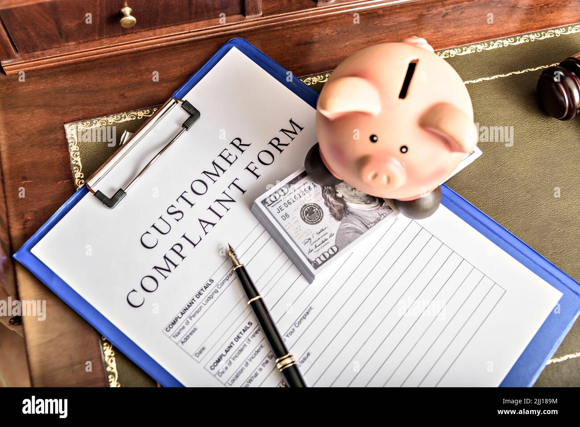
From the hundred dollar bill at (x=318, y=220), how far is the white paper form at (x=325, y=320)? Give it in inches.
Approximately 2.8 in.
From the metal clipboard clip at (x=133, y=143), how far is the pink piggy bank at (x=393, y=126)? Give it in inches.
Approximately 8.2 in.
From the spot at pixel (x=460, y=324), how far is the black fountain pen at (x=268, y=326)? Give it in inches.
Approximately 5.3 in.
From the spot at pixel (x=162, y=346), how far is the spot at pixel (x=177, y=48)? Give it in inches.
Approximately 9.3 in.
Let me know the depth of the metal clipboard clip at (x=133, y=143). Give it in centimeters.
Approximately 55.3 cm.
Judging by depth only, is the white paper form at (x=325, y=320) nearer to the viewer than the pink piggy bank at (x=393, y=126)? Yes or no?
No.
